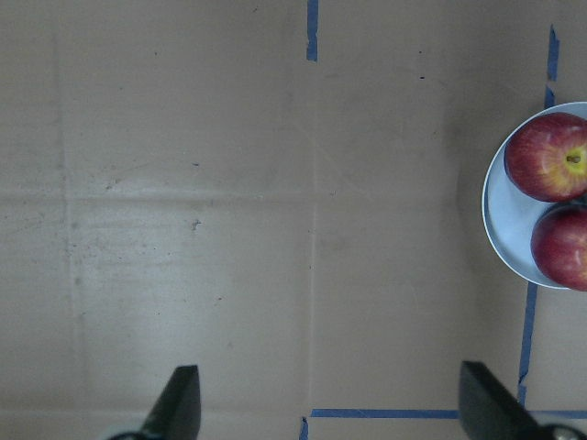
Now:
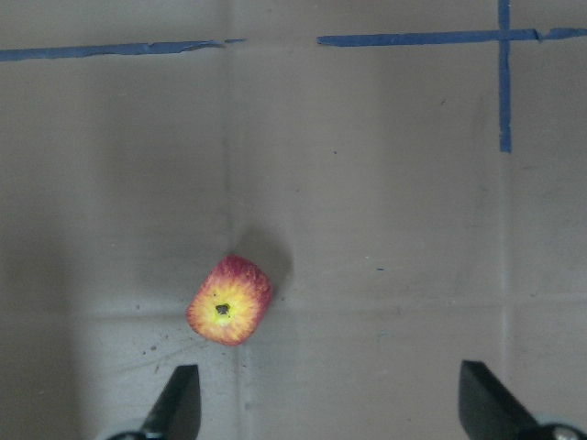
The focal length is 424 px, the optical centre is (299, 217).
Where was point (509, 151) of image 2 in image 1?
[315, 60]
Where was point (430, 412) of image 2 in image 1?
[238, 294]
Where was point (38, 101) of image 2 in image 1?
out of view
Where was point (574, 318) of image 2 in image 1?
[368, 217]
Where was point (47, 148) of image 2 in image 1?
out of view
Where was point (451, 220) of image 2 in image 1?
[260, 122]
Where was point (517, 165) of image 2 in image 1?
[322, 73]
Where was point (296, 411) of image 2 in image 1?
[120, 287]
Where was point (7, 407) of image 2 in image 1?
out of view
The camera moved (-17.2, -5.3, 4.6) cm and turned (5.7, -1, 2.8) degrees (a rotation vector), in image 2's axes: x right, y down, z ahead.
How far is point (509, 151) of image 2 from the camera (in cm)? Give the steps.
Match in image 1: (315, 60)
Lens distortion: small
With the camera's turn undone = (315, 60) rotated by (-5.7, 1, -2.8) degrees = (315, 106)
Disparity in x = 315 - 509 = -194 px
Pixels from centre = 315 - 299 = 16 px
Depth = (focal length * move right - pixels from centre * move ahead) / disparity = (424 * (-17.2) - 16 * 4.6) / (-194) = (-7292.8 - 73.6) / (-194) = -7366.4 / (-194) = 38.0 cm
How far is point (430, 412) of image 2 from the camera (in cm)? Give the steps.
Match in image 1: (238, 294)
Lens distortion: small
With the camera's turn undone = (238, 294) rotated by (-5.7, 1, -2.8) degrees = (249, 341)
Disparity in x = 249 - 430 = -181 px
Pixels from centre = 249 - 299 = -50 px
Depth = (focal length * move right - pixels from centre * move ahead) / disparity = (424 * (-17.2) - (-50) * 4.6) / (-181) = (-7292.8 - (-230)) / (-181) = -7062.8 / (-181) = 39.0 cm
